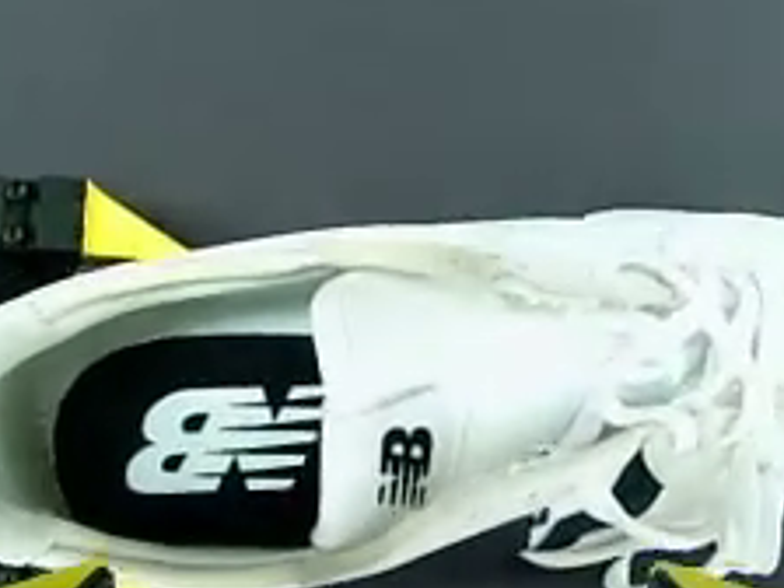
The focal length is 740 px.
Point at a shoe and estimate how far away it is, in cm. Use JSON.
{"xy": [299, 411], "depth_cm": 19.6}
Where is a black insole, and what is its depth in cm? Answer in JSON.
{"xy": [180, 435], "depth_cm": 19.1}
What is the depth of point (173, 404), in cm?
19.2
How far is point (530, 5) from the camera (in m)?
0.250
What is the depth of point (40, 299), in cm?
13.7
